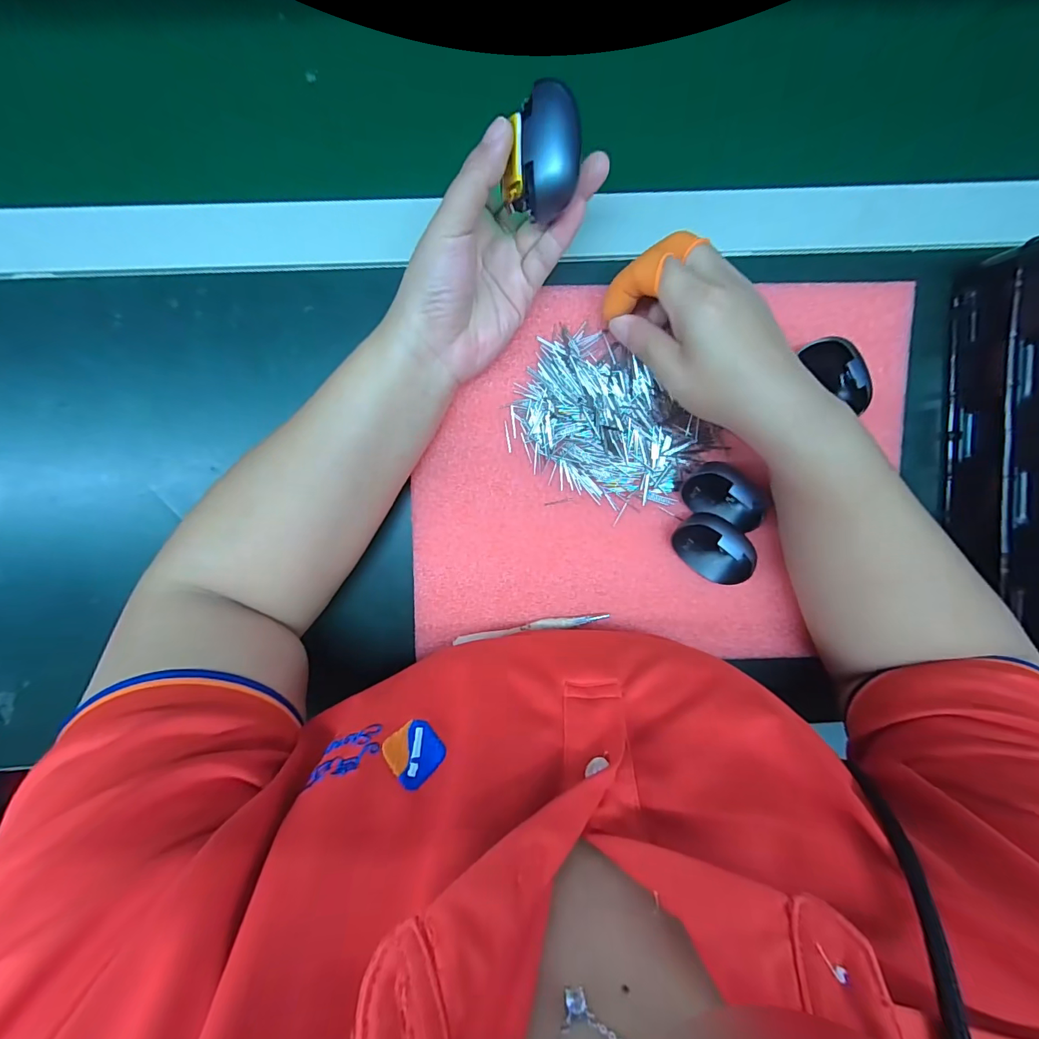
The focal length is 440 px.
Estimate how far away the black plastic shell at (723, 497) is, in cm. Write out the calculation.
Opposite edges: (684, 482), (765, 512)
Real span ≈ 5.8 cm
Span in pixels = √((765 - 684)² + (512 - 482)²) = 86 px
Distance from the camera = focal length · real span / span in pixels = 440 · 5.8 / 86 = 29.7 cm
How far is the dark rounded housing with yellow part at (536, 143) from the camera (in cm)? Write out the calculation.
Opposite edges: (553, 78), (533, 223)
Real span ≈ 7.6 cm
Span in pixels = √((553 - 533)² + (223 - 78)²) = 146 px
Distance from the camera = focal length · real span / span in pixels = 440 · 7.6 / 146 = 22.9 cm
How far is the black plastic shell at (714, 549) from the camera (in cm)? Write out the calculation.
Opposite edges: (680, 523), (750, 577)
Real span ≈ 6.0 cm
Span in pixels = √((750 - 680)² + (577 - 523)²) = 88 px
Distance from the camera = focal length · real span / span in pixels = 440 · 6.0 / 88 = 30.0 cm
